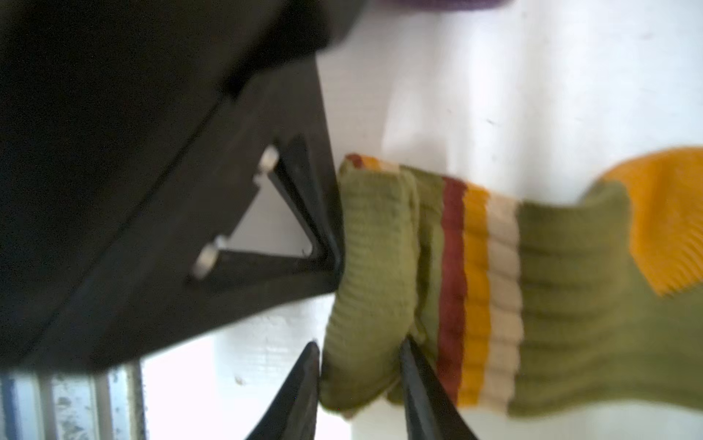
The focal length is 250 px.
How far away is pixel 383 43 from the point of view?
4.03 inches

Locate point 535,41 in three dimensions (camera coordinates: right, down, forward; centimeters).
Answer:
(7.1, -6.6, 10.0)

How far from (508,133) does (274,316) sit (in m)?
0.127

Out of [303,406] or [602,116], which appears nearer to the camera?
[303,406]

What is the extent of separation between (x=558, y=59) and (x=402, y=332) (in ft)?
0.390

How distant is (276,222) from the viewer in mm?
110

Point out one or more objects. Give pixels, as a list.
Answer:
- olive sock [570, 304]

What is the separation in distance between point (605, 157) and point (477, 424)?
122 millimetres

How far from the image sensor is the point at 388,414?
11.4cm

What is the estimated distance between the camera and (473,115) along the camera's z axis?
10.3 cm

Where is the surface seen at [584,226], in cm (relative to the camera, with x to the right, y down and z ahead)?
(9.1, 0.4, 10.0)

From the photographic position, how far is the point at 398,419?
114 millimetres

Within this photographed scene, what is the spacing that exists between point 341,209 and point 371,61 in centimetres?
6.2

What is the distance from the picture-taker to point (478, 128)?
0.338ft

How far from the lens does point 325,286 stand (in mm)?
87

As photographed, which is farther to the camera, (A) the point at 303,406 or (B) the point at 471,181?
(B) the point at 471,181

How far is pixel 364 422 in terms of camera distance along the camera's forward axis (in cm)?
11.5

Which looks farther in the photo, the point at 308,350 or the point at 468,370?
the point at 468,370
